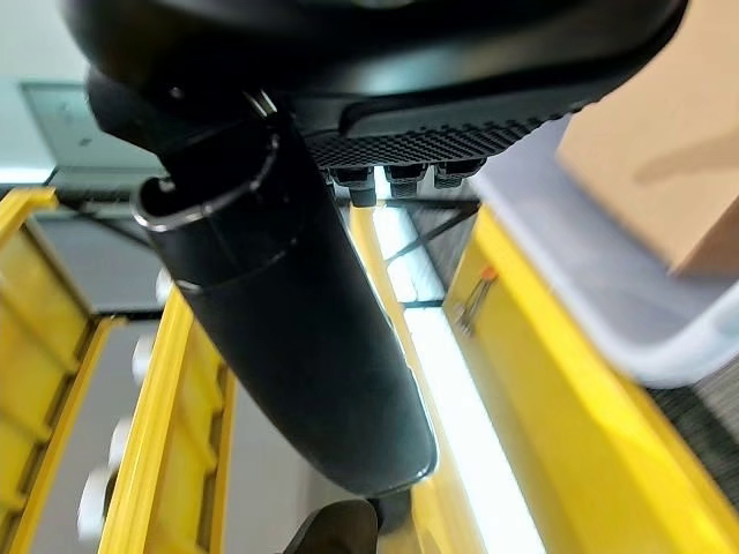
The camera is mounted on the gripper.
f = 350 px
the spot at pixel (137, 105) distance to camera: 4.6 centimeters
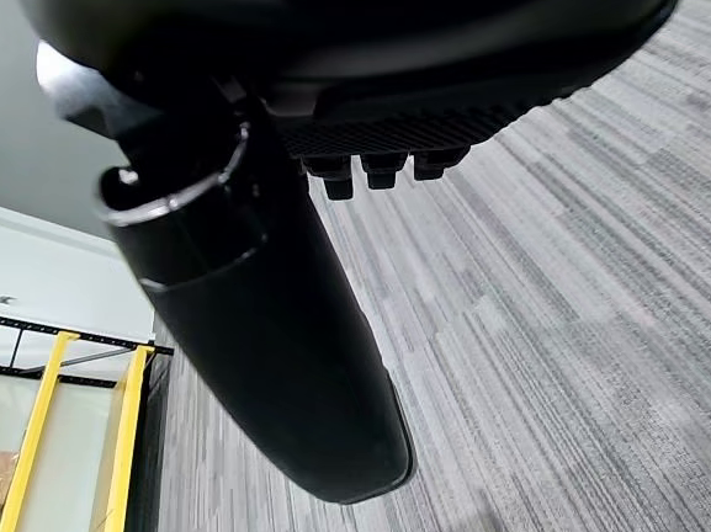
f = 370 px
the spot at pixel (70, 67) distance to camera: 5.1 centimeters
